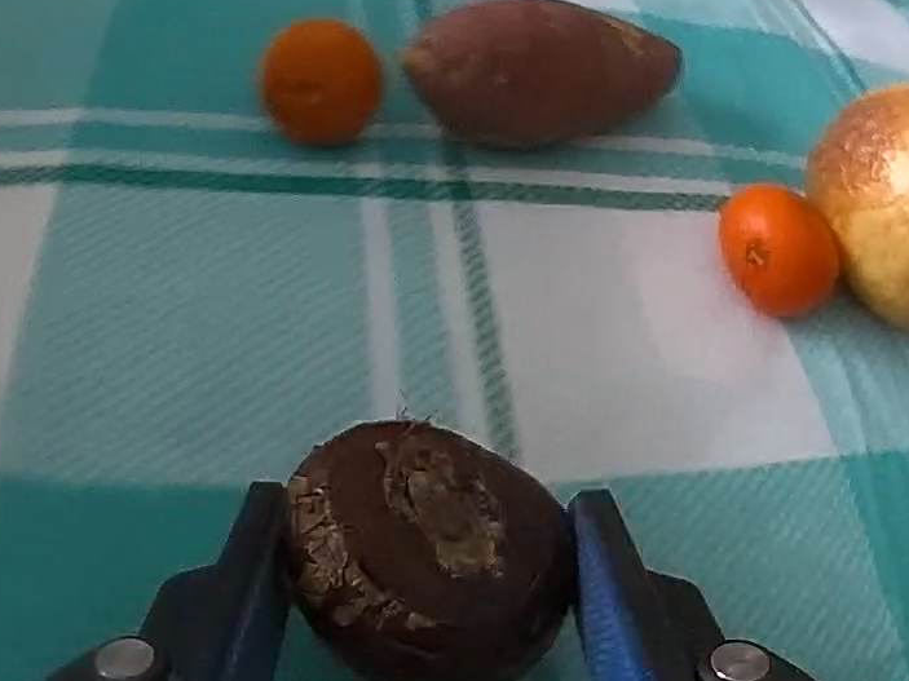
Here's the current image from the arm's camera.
**Question:** Would shifting the orange near (776, 238) a little to the right in the picture bring it closer to the dark fruit near (432, 558) there?
**Answer:** no

**Question:** If a person has spotted the orange near (776, 238), is looking rightward in the picture the right advice for finding the sweet potato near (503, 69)?
**Answer:** no

**Question:** If a depth cutoff kept only the closer of the sweet potato and the dark fruit near (432, 558), would the sweet potato be cut out?
**Answer:** yes

